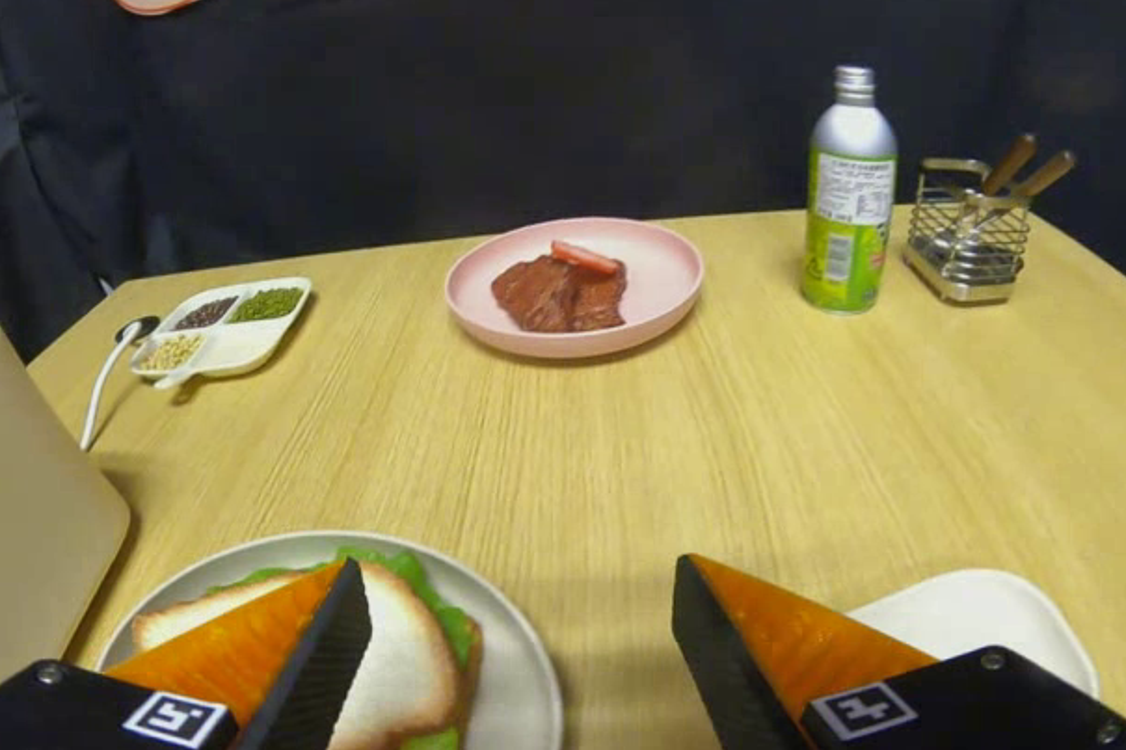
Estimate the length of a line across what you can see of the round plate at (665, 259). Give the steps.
Actual size ≈ 21.3 cm
Edge pixels: (445, 288), (698, 288)
Size in pixels = 698 − 445 = 253 px
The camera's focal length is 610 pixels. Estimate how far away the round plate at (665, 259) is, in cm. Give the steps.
Distance from the camera = focal length × actual size ÷ size in pixels = 610 × 21.3 ÷ 253 = 51.4 cm
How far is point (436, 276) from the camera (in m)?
0.606
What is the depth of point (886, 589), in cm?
21.1
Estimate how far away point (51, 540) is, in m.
0.216
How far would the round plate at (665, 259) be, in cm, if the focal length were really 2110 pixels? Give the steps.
Distance from the camera = focal length × actual size ÷ size in pixels = 2110 × 21.3 ÷ 253 = 177.6 cm
